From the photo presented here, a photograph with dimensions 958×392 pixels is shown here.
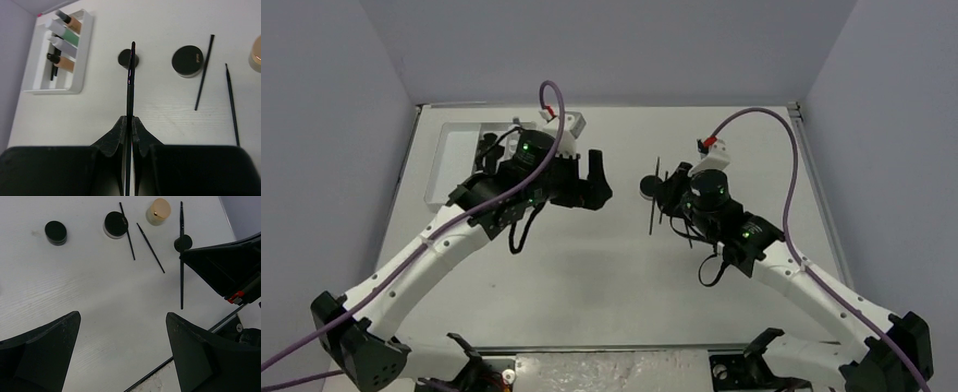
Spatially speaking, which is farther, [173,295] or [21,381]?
[173,295]

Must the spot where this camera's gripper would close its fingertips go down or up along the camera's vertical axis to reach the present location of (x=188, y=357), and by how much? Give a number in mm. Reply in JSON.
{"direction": "down", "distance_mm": 19}

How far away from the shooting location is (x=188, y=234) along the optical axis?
0.507m

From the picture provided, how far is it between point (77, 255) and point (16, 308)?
0.176m

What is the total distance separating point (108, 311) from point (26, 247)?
0.234m

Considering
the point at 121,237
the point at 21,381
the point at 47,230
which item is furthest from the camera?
the point at 121,237

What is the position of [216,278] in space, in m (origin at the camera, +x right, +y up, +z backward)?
(0.114, 0.024, -0.207)

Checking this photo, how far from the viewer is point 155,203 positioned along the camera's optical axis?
41.6cm

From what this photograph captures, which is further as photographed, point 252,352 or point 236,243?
point 236,243

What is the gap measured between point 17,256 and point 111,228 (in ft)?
0.724

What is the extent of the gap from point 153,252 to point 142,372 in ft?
1.091

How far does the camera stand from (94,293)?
39.4 cm

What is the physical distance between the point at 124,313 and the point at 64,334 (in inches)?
11.97

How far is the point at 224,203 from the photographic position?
60.5 centimetres

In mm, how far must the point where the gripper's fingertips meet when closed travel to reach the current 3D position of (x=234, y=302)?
140

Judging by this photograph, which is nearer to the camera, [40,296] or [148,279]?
[40,296]

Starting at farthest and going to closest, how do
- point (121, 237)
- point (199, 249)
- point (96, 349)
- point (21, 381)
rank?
point (121, 237) > point (96, 349) > point (199, 249) > point (21, 381)

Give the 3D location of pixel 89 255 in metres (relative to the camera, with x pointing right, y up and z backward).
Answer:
(-0.098, 0.101, -0.395)

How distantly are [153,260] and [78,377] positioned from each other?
35.7 centimetres

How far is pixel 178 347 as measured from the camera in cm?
11.3

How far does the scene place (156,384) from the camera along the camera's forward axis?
17.02 inches

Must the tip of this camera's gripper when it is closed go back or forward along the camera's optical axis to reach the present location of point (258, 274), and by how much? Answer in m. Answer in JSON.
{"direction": "forward", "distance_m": 0.022}

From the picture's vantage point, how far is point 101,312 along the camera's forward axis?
1.298 feet

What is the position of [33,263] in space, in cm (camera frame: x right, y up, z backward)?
(-21.2, 7.3, -35.1)

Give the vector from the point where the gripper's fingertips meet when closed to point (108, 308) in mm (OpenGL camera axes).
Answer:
(-45, -13, -253)

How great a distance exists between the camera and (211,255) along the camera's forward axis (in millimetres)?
203

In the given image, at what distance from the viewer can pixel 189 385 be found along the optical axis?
93 mm
